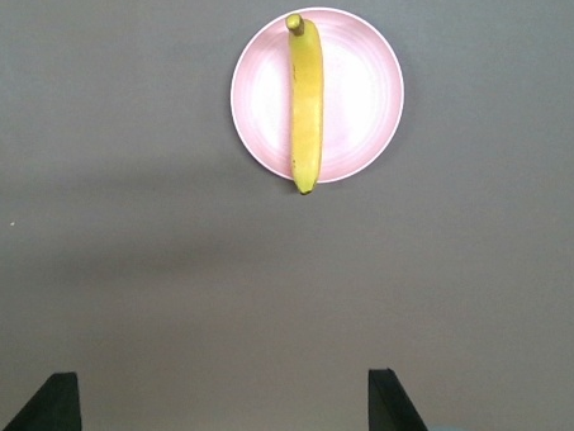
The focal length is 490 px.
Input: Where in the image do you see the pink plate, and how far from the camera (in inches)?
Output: (x=363, y=98), 22.4 in
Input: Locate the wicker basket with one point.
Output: There isn't a wicker basket in this view.
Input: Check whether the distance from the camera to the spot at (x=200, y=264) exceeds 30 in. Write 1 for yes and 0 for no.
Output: 0
